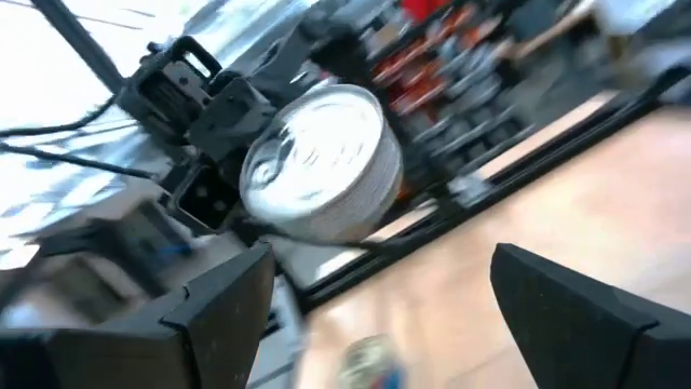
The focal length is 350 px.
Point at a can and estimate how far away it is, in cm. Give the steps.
Location: (370, 371)
Edge pixels: (343, 361), (398, 361)
Size in pixels = 398 − 343 = 55 px
True size ≈ 7.1 cm
Distance = focal length × true size / size in pixels = 350 × 7.1 / 55 = 45.2 cm
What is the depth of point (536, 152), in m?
0.66
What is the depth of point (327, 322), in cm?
65.0
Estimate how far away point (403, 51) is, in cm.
205.4
